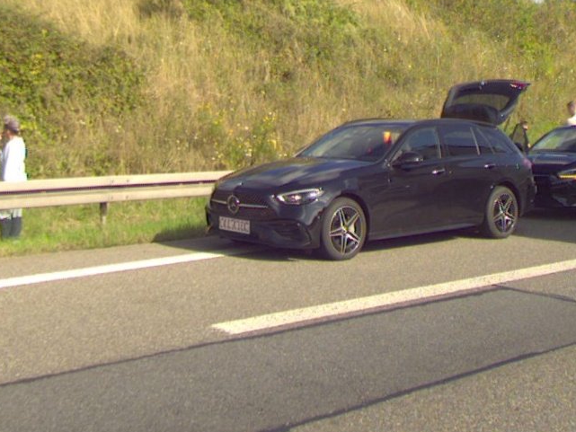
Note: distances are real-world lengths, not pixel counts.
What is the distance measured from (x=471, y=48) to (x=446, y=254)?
21.7 meters

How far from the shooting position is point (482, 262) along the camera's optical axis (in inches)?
366

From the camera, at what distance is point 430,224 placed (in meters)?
10.5

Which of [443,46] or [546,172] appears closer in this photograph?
[546,172]

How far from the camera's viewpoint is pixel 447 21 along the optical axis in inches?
1265

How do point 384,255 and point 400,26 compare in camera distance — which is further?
point 400,26

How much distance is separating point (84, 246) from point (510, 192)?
5377mm

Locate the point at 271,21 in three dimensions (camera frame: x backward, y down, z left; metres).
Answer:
(-23.43, -5.01, 0.44)

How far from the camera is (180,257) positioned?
934 cm

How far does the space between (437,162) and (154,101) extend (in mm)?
8159

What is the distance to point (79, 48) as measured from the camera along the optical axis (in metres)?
16.3

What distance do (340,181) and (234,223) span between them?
4.02 ft

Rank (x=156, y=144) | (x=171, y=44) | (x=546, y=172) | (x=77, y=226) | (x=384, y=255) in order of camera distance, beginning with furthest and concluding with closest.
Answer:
(x=171, y=44)
(x=156, y=144)
(x=546, y=172)
(x=77, y=226)
(x=384, y=255)

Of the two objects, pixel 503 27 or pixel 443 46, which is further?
pixel 503 27

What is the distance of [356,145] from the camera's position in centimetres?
1162

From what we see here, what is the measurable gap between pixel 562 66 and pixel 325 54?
12.9 metres

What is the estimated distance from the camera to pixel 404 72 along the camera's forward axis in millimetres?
24597

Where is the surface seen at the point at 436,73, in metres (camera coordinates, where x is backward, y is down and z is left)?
(-25.72, -4.00, -4.30)

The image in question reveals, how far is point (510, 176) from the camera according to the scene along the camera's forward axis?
1155cm

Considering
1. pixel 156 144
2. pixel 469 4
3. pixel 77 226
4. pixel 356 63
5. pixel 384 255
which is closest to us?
pixel 384 255

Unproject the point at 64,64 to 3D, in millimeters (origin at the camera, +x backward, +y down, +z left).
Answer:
(-15771, -2619, 4040)

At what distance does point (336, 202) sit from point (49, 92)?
7.52m

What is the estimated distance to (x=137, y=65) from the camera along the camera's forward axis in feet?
56.9
